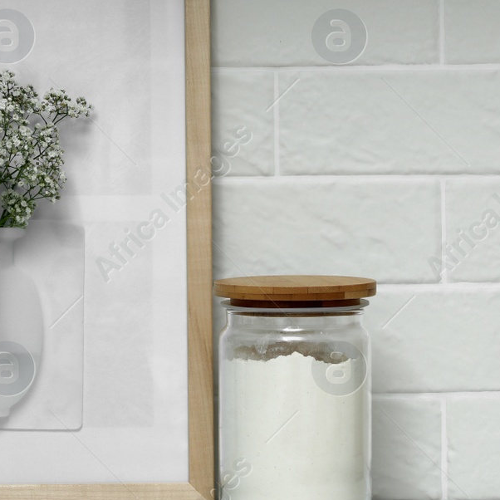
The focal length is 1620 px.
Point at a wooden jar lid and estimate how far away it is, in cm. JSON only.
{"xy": [295, 291], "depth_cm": 91.8}
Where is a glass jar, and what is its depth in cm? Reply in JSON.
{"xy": [295, 400], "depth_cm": 91.4}
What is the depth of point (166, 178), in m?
0.993
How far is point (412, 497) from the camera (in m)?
1.007
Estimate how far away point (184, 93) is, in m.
0.994
